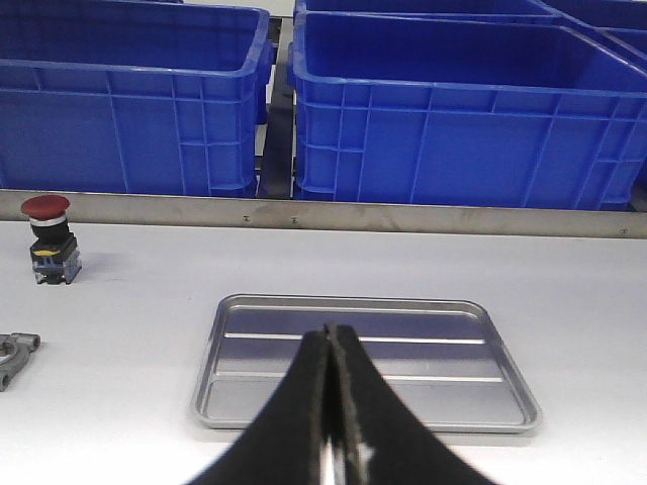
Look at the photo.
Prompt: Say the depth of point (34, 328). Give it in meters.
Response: around 0.407 meters

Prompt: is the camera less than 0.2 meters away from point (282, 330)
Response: no

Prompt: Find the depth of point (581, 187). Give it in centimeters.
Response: around 59.0 centimeters

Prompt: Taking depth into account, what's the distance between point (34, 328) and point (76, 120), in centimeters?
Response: around 23.2 centimeters

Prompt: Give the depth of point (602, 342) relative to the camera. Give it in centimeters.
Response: around 43.1 centimeters

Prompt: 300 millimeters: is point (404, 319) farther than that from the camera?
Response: yes

